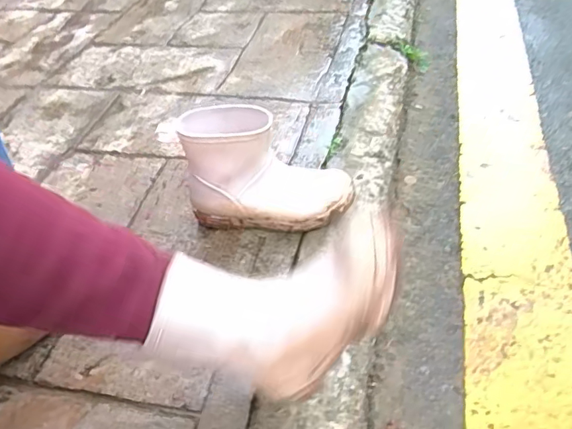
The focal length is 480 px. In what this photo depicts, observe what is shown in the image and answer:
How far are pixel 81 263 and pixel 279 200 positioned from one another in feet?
1.145

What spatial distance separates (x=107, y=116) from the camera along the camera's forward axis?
997mm

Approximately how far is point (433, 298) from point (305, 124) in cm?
39.8

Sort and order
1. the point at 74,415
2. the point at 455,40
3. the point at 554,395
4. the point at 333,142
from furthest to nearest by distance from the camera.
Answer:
the point at 455,40, the point at 333,142, the point at 554,395, the point at 74,415

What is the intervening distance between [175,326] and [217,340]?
0.036 metres

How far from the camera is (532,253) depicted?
71.6 cm

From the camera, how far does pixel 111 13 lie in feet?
4.781

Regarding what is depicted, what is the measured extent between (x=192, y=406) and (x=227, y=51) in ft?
2.922

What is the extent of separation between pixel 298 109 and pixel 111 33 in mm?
697

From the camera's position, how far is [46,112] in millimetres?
1017

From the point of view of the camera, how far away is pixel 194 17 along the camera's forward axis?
1358 mm

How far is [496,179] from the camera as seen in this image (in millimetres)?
849

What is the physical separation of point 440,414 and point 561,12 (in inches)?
50.06

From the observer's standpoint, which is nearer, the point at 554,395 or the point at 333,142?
the point at 554,395

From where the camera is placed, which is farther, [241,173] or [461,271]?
[461,271]

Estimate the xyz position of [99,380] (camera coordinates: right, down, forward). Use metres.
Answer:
(-0.212, 0.188, 0.545)

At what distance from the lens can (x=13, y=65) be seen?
4.022ft

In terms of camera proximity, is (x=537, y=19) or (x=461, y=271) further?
(x=537, y=19)

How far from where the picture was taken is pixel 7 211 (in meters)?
0.314

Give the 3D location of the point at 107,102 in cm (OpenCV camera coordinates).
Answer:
(-38.6, -24.1, 103.8)

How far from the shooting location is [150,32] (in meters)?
1.311

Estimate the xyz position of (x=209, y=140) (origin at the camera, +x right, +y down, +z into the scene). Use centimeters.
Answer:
(-9.5, -9.2, 59.5)

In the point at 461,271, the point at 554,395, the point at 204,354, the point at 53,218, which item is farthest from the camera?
the point at 461,271
